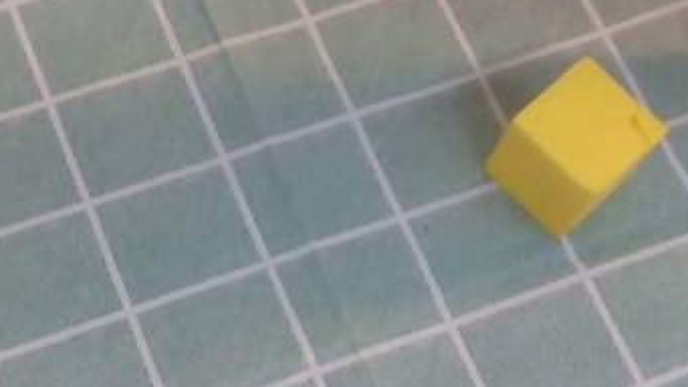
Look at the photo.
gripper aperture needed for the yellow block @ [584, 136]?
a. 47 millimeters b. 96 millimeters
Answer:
a. 47 millimeters
